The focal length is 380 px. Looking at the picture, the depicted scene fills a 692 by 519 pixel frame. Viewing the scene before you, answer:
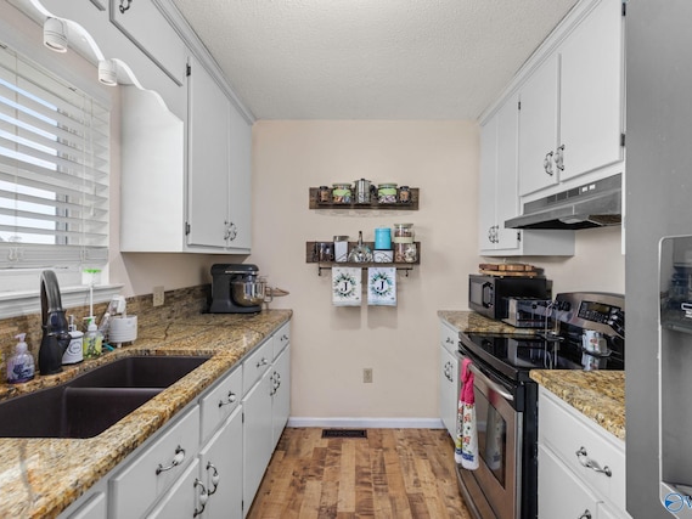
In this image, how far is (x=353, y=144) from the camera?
2.95 m

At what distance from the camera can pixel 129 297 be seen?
75.2 inches

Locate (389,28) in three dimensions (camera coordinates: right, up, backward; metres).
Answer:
(0.21, 1.09, -1.77)

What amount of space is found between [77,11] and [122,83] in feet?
2.79

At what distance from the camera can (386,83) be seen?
232cm

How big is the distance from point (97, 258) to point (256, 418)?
1079mm

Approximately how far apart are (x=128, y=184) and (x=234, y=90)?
0.99 m

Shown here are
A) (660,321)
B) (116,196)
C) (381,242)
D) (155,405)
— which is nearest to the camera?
(660,321)

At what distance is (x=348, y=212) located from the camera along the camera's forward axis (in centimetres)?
295

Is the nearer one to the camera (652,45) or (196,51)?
(652,45)

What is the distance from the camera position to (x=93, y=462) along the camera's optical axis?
729 millimetres

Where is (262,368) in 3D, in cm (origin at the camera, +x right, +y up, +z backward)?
(-46, -60, -206)

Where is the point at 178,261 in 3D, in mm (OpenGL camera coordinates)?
(-1066, -15, -2410)

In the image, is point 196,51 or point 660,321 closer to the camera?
point 660,321

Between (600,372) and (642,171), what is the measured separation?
1045mm

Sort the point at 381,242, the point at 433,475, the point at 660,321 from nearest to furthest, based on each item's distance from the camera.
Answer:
the point at 660,321
the point at 433,475
the point at 381,242

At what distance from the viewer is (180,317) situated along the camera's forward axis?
237 centimetres

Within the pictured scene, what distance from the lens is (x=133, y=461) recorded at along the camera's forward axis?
0.87 m

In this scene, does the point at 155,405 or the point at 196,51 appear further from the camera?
the point at 196,51

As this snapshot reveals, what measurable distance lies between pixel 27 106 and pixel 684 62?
1.86 metres

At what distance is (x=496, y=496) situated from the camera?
1.54 meters

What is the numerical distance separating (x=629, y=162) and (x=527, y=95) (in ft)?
5.71

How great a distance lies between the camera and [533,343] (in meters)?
1.87
